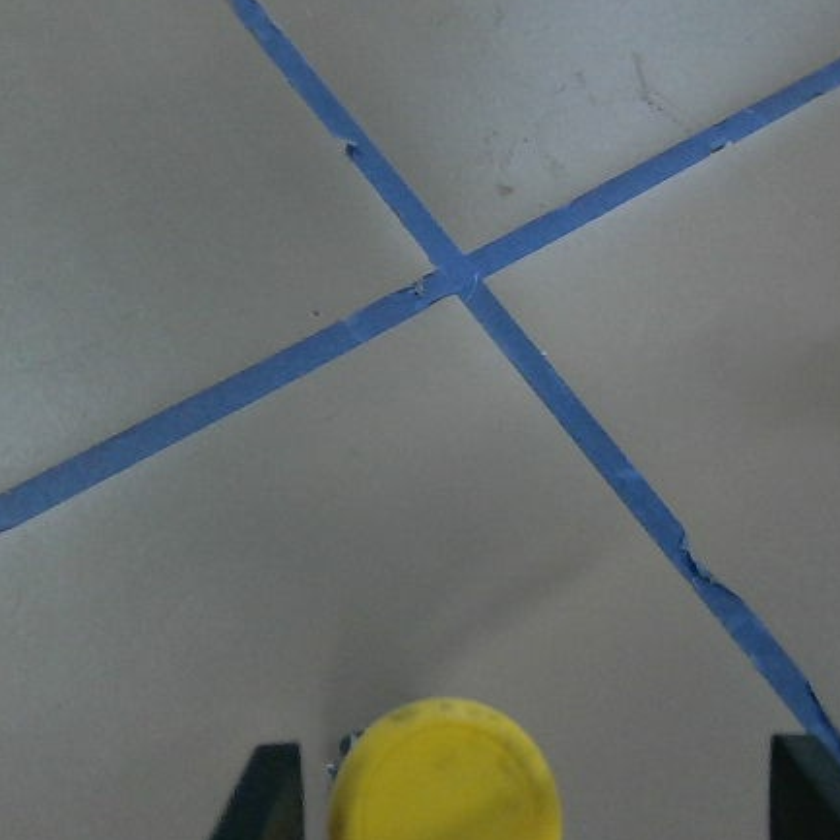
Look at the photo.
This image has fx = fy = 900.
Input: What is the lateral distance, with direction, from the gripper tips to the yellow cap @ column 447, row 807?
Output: For the fingers to line up with the yellow cap @ column 447, row 807, the hand should shift 1.5 centimetres to the left.
